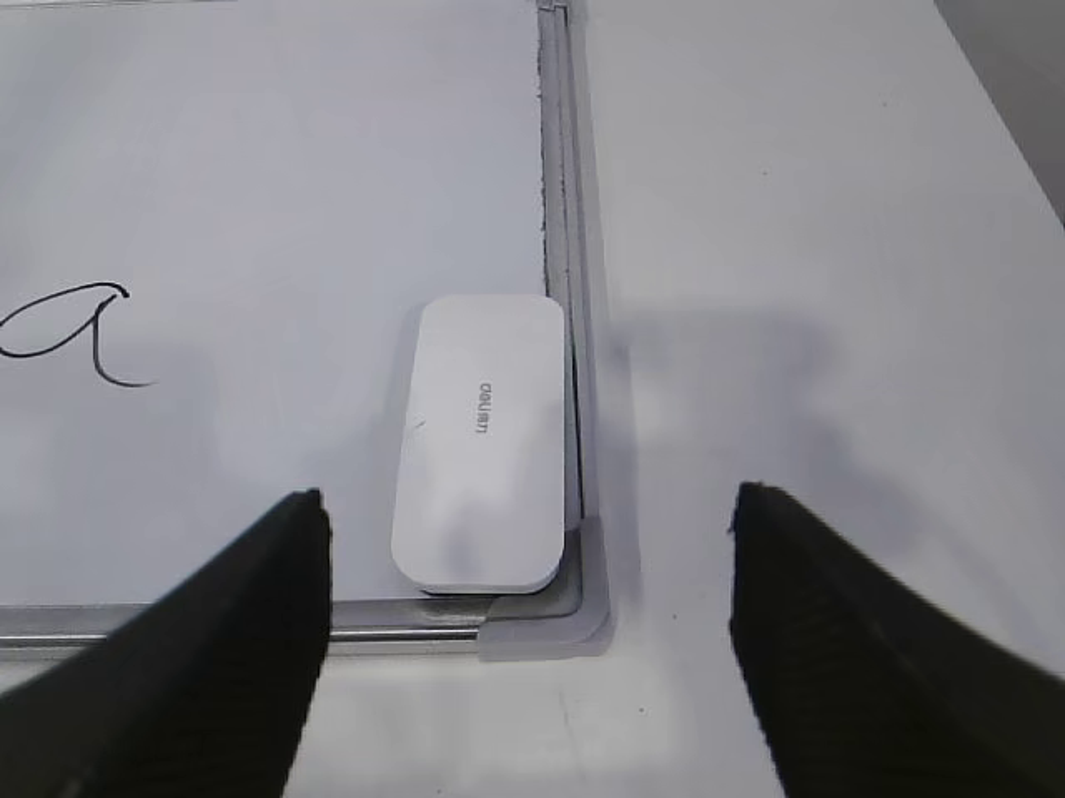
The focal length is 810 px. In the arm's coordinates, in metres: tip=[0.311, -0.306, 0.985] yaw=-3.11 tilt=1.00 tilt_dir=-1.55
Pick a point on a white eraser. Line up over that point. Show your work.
White eraser: pixel (485, 446)
Spot straight below the gripper: (509, 743)
Gap right in the picture ≈ -0.010 m
Gap up in the picture ≈ 0.096 m
Picture right, in the arm's axes = (cos(yaw), sin(yaw)) = (cos(-3.11), sin(-3.11)) = (-1.000, -0.032)
Picture up, in the arm's axes = (-sin(yaw), cos(yaw)) = (0.032, -1.000)
Move = gap right · picture right + gap up · picture up = -0.010 · (-1.000, -0.032) + 0.096 · (0.032, -1.000) = (0.013, -0.096) m
Target = tip + move = (0.311, -0.306) + (0.013, -0.096) = (0.324, -0.402) m
Length of the move = √(0.013² + (-0.096)²) = 0.097 m
Lined up before the move (within 0.02 m)? 0.097 ≥ 0.02, so no
